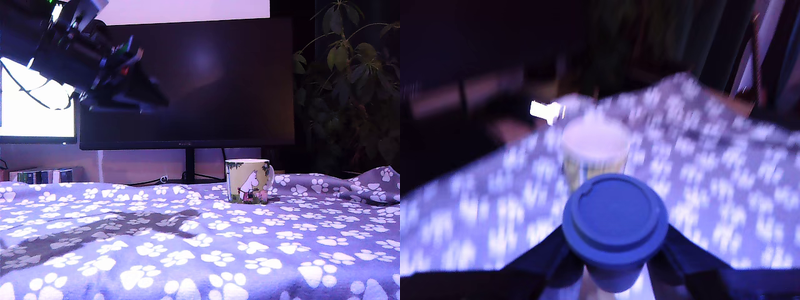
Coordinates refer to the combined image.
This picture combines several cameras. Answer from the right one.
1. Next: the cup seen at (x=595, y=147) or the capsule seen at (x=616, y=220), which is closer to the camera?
I'd say the capsule.
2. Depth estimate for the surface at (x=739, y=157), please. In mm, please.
Roughly 437 mm from the viewpoint.
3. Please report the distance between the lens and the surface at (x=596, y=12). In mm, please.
The camera is 505 mm from the surface at (x=596, y=12).
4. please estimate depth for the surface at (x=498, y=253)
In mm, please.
I'd estimate 298 mm.
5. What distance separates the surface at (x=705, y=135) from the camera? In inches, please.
I'd say 18.6 in.
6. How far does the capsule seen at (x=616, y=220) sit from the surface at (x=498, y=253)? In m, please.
Around 0.248 m.
